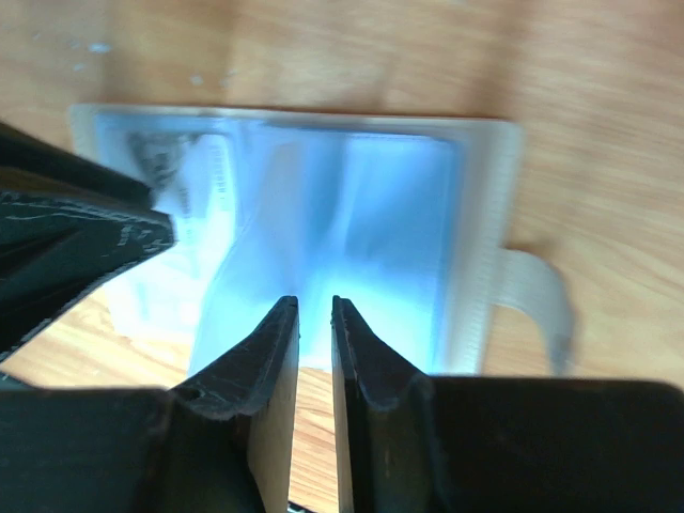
For this photo, is the spot at pixel column 70, row 350 or the spot at pixel column 151, row 242 closer to the camera?
The spot at pixel column 151, row 242
Need depth of the spot at pixel column 519, row 295 from the camera. (Unit: m)
0.158 meters
At what distance from the camera does the spot at pixel column 542, row 262 appear? (Unit: m)
0.151 meters
Not the pixel distance, the real one: how far is the spot at pixel column 542, row 262 from the spot at pixel column 519, row 295? (Unit: m)
0.014 meters
Checking: how far is the spot at pixel column 322, row 20 from my camera right now? (Unit: m)
0.132 meters
Nearer to camera: the spot at pixel column 610, row 205, or the spot at pixel column 633, row 368?
The spot at pixel column 610, row 205
Between the spot at pixel column 610, row 205 and the spot at pixel column 322, row 20, what's the distance? (Unit: m)
0.100 meters
